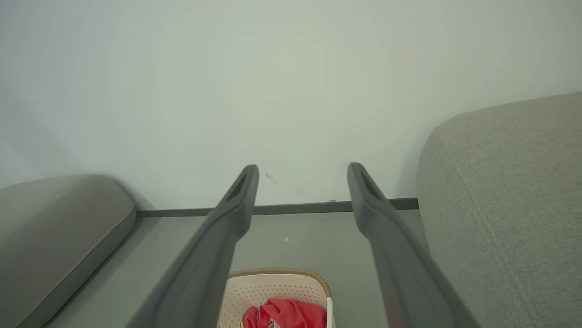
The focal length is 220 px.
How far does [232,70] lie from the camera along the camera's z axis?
0.561 metres

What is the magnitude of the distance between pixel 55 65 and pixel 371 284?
1.172m

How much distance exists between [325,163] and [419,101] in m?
0.281

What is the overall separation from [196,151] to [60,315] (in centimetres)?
77.0

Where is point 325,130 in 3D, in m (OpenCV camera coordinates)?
(0.087, -0.083, 0.593)

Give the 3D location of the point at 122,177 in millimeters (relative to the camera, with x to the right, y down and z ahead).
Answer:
(-757, 71, 992)

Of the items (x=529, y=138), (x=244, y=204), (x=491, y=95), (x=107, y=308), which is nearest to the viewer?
(x=244, y=204)

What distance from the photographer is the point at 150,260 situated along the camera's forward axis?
0.862 meters

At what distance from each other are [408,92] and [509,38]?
17.9 cm

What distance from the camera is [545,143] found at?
0.267 metres

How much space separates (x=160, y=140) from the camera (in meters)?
0.788

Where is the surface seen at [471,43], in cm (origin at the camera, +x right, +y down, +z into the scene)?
(32.5, -21.5, 40.0)

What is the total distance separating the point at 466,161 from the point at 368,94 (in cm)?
25.3

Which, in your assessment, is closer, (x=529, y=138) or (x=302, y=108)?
(x=529, y=138)

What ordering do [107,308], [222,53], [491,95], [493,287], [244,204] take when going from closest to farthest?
[244,204] < [493,287] < [491,95] < [222,53] < [107,308]

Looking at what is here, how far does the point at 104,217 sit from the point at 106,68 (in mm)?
606

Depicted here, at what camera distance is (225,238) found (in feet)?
0.247

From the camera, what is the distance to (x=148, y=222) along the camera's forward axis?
3.547 ft

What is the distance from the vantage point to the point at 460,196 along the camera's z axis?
29.8 centimetres

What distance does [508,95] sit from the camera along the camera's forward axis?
0.430 metres

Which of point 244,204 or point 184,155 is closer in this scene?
point 244,204

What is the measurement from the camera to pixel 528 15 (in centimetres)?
35.2

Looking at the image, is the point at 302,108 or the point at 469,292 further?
the point at 302,108
